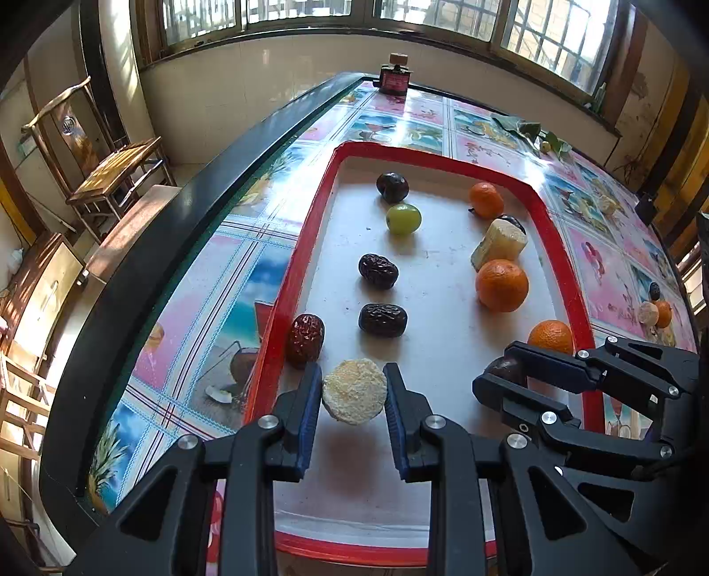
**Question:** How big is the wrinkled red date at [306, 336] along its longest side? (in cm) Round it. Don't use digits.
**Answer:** three centimetres

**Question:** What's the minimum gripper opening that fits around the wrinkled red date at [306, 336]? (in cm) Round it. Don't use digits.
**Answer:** two centimetres

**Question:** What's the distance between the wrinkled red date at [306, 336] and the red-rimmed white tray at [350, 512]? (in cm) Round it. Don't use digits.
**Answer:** nine centimetres

